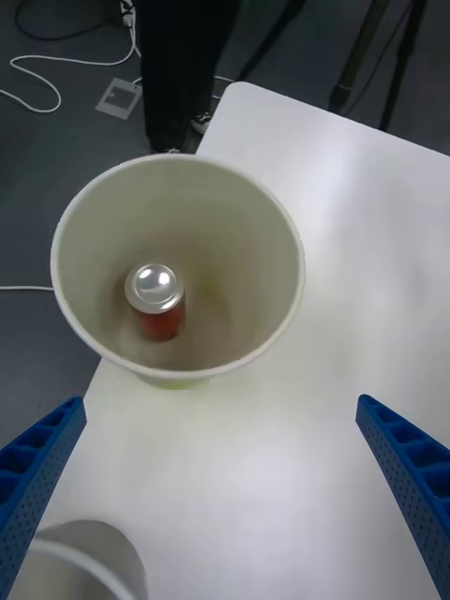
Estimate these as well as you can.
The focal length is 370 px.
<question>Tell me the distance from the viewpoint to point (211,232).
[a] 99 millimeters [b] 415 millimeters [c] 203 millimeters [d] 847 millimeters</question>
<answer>[b]</answer>
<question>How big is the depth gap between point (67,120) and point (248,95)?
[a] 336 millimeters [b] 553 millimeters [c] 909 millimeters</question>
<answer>[c]</answer>
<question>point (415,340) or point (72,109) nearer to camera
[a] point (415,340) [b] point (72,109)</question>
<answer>[a]</answer>
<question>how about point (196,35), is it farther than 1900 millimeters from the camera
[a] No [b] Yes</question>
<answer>[a]</answer>
